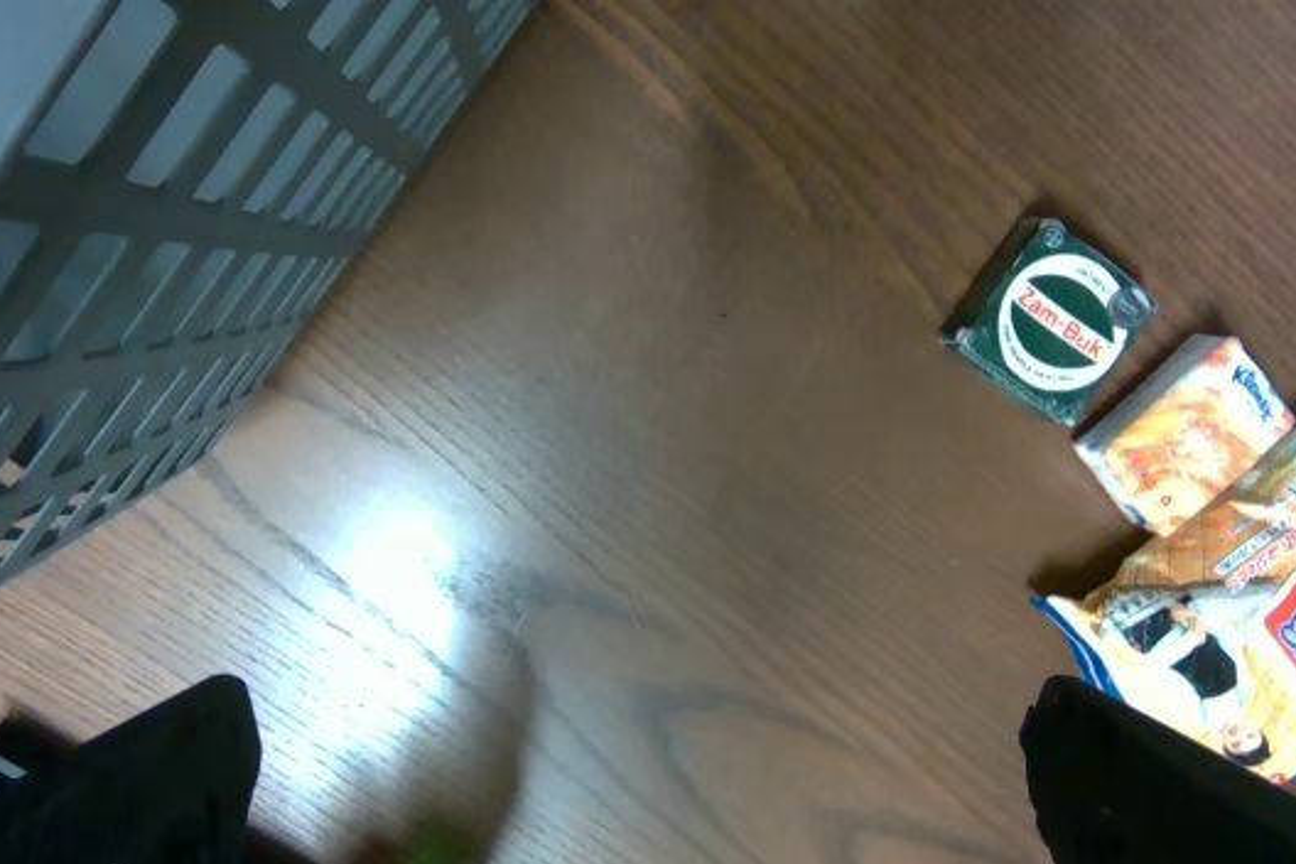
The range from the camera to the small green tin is thirty-two centimetres.
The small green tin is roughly six centimetres across.
